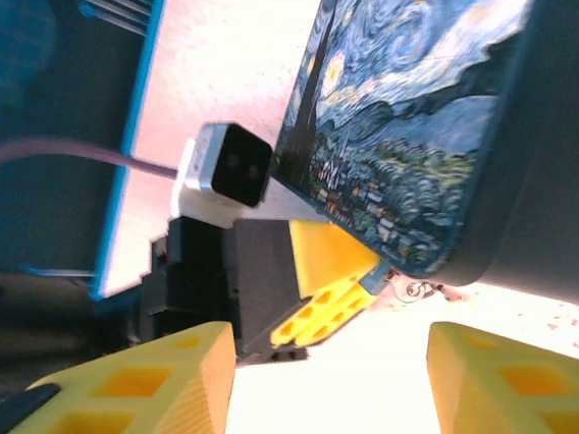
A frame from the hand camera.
Operator: The swirly blue-and-yellow tin at 425,98 never gets reached by a sideways scan starting at the image centre if the scan goes which way, left or right?
Robot: Left.
Operator: The swirly blue-and-yellow tin at 425,98 would end up on which side, left or right, if the picture were turned through 180°?
Robot: Left.
